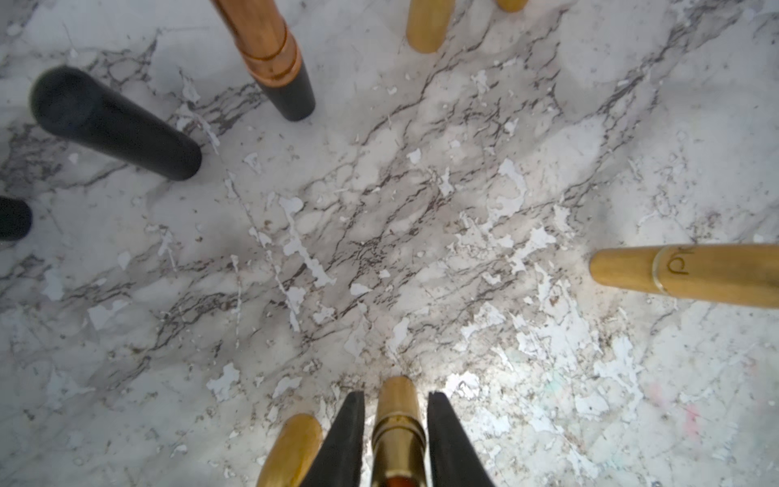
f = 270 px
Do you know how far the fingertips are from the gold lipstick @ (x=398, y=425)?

0.8 centimetres.

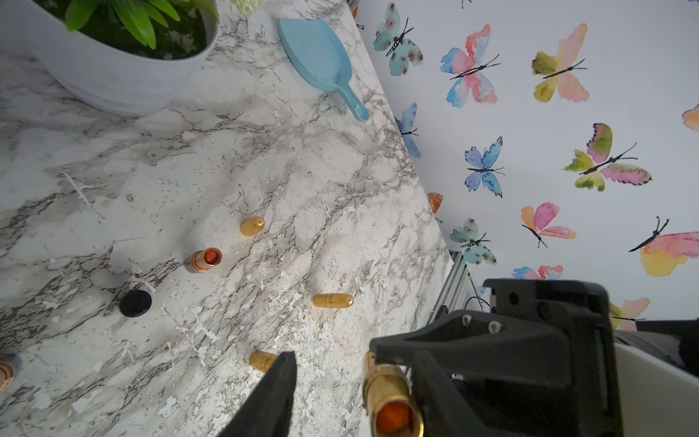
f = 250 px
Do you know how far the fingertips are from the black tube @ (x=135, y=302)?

19.9 centimetres.

